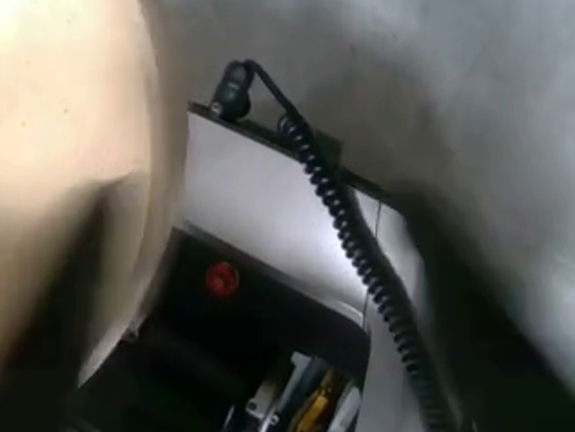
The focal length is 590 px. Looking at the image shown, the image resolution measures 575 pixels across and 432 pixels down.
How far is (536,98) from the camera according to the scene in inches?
25.14

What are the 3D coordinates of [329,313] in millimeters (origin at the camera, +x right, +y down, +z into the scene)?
(32, 78, 487)

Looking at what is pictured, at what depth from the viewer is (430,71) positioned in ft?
2.154

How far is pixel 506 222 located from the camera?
0.665 metres

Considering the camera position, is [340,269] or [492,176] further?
[492,176]

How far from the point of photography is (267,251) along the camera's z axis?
0.489 metres

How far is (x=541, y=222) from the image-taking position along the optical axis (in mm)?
658

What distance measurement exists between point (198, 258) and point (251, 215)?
0.211 feet

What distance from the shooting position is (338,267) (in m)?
0.470

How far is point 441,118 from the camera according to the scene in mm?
663

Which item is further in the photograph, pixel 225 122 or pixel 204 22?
pixel 204 22

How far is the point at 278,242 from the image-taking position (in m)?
0.483

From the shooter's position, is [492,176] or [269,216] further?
[492,176]

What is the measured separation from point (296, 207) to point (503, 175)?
0.960 ft

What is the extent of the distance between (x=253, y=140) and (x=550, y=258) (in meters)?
0.373

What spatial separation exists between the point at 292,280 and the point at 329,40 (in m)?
0.314

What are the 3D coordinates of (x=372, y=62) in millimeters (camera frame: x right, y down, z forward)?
(92, -170, 668)

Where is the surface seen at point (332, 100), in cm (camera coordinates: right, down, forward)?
(4.9, -13.2, 68.5)

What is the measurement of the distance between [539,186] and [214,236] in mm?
359

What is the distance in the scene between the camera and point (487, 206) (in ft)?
2.190

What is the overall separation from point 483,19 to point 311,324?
1.224ft
